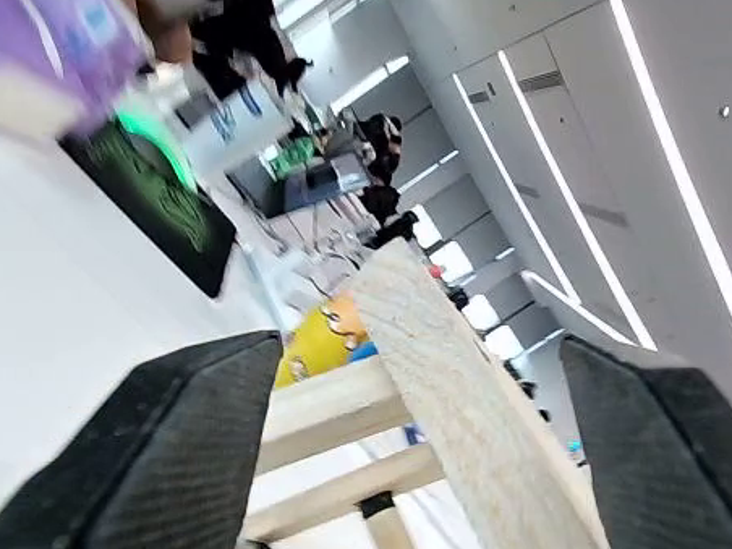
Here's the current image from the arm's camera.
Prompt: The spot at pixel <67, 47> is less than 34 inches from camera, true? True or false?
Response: True

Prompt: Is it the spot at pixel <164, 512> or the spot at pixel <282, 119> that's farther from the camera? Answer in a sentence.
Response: In this photo, of the spot at pixel <164, 512> and the spot at pixel <282, 119>, the more distant one is the spot at pixel <282, 119>.

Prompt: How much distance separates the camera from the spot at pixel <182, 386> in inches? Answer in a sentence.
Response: Measured from the camera, the spot at pixel <182, 386> is 2.7 inches away.

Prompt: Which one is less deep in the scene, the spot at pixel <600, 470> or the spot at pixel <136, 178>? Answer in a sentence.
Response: Of the spot at pixel <600, 470> and the spot at pixel <136, 178>, the shallower in depth is the spot at pixel <600, 470>.

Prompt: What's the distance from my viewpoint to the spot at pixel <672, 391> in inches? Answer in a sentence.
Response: From the viewpoint of this photo, the spot at pixel <672, 391> is 2.4 inches away.

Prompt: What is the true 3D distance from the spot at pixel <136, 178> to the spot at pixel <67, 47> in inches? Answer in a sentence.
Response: Taking depth into account, the spot at pixel <136, 178> and the spot at pixel <67, 47> are 6.7 inches apart.

